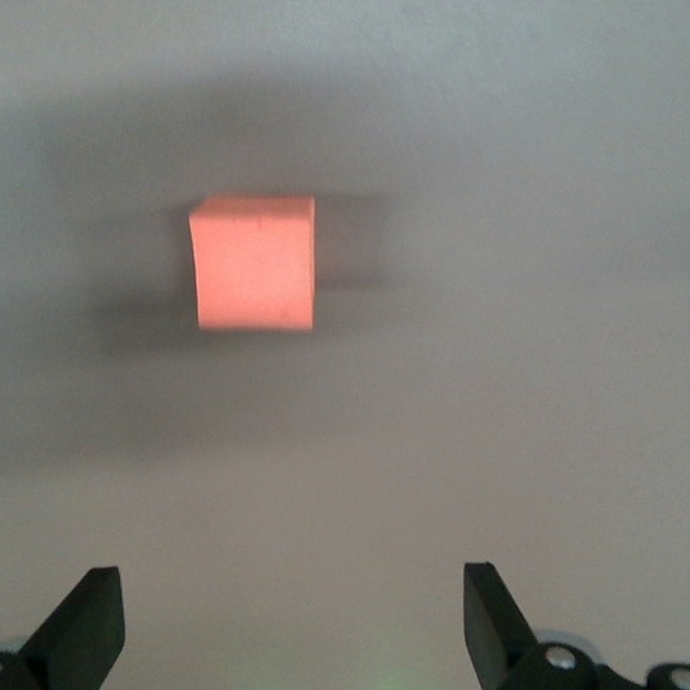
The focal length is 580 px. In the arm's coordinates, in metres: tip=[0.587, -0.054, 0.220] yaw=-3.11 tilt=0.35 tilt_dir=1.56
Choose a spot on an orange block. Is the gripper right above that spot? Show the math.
Orange block: pixel (252, 261)
Spot straight below the gripper: (313, 323)
Offset right in the image ~ -0.033 m
Offset up in the image ~ 0.036 m
Image right, in the arm's axes = (cos(yaw), sin(yaw)) = (cos(-3.11), sin(-3.11)) = (-1.000, -0.032)
Image up, in the arm's axes = (-sin(yaw), cos(yaw)) = (0.032, -1.000)
Move = offset right * image right + offset up * image up = -0.033 * (-1.000, -0.032) + 0.036 * (0.032, -1.000) = (0.034, -0.035) m
New position = tip + move = (0.587, -0.054) + (0.034, -0.035) = (0.621, -0.089) m
Length of the move = sqrt(0.034**2 + (-0.035)**2) = 0.049 m
Lined up (within 0.02 m)? 0.049 >= 0.02, so no
